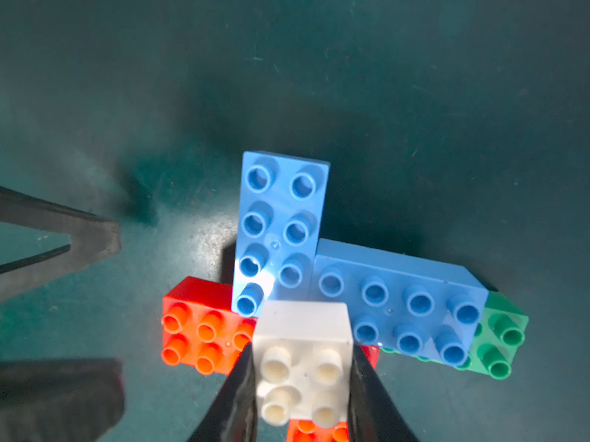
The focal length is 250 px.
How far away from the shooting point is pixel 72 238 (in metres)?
0.11

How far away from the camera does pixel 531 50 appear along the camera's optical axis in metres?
0.11

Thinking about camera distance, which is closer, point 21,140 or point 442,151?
point 442,151

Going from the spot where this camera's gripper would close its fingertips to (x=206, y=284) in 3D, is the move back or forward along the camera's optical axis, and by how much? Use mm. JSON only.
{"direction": "forward", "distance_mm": 37}

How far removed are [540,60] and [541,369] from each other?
14.7cm

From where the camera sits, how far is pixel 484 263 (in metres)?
0.13

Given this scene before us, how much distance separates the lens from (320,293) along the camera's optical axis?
0.334 feet

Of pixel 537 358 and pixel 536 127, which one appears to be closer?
pixel 536 127

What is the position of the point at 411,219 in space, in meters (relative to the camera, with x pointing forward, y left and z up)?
(0.129, -0.060, 0.001)

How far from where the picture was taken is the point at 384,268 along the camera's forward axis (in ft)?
0.32

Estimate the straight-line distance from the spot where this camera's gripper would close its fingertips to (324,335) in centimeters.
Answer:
2.5

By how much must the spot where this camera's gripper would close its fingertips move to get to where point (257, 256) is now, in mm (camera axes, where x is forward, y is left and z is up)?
(4, 14, 37)

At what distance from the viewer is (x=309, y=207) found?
0.10 meters

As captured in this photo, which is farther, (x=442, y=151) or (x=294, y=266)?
(x=442, y=151)

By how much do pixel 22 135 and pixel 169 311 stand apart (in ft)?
0.47

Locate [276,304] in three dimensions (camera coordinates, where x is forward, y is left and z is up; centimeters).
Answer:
(9.3, 0.7, -2.9)

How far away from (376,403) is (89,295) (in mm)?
193

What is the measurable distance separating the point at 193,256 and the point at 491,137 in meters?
0.17

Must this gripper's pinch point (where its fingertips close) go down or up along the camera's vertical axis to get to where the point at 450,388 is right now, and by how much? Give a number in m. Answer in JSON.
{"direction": "down", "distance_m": 0.042}

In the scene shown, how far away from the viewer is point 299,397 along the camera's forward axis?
0.08 meters

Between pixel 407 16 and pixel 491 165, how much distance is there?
0.07 m

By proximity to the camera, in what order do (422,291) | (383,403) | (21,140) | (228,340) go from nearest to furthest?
(383,403)
(422,291)
(228,340)
(21,140)

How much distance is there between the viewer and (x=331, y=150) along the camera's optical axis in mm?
127

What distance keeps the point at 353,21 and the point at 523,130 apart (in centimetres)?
9.1

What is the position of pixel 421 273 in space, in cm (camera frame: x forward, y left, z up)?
(9.9, -5.0, -2.0)

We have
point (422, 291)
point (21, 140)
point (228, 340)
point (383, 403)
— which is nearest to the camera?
point (383, 403)

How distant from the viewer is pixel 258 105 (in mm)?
127
